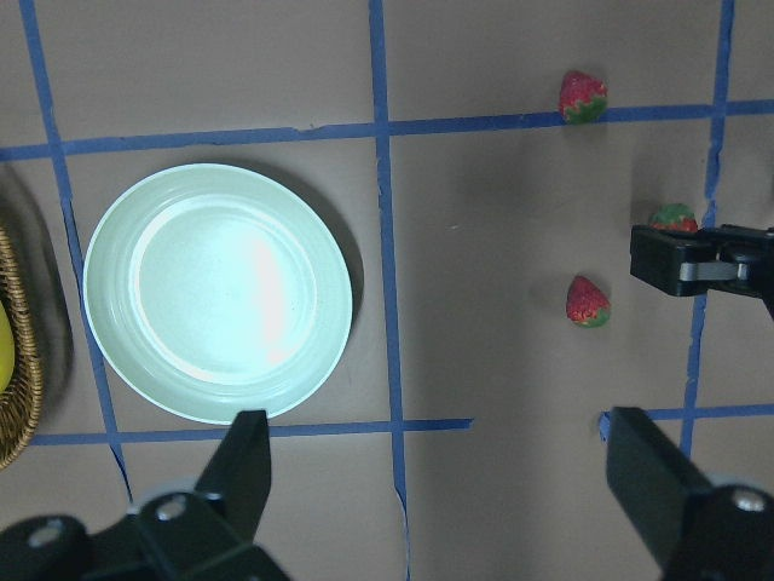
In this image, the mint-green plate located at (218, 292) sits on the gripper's left.
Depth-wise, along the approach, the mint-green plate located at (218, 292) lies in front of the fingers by 27.3 cm.
